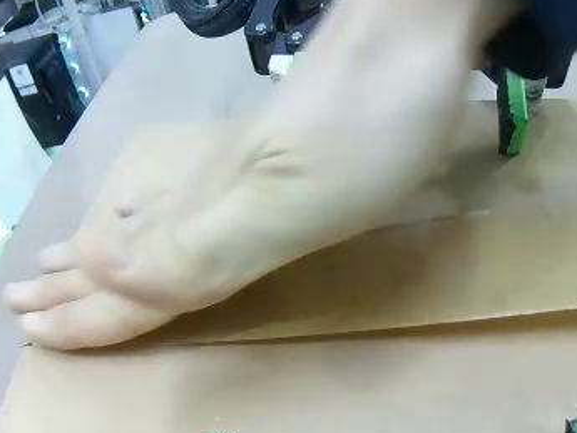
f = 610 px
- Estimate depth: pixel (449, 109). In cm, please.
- About 15.8 centimetres.
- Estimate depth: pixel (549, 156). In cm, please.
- About 24.0 centimetres.
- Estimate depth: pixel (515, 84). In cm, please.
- About 23.6 centimetres.
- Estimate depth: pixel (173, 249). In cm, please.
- About 17.4 centimetres.
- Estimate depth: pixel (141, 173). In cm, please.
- About 27.3 centimetres.
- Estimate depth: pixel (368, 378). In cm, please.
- About 17.8 centimetres.
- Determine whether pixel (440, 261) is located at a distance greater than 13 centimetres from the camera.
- Yes
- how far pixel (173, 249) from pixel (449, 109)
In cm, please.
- 8.7 centimetres
